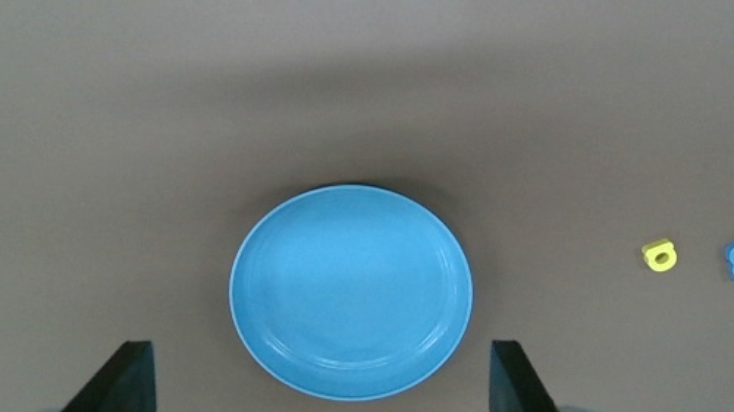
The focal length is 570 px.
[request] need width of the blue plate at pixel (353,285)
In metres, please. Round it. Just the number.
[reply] 0.20
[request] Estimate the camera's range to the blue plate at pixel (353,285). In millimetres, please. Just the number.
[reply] 480
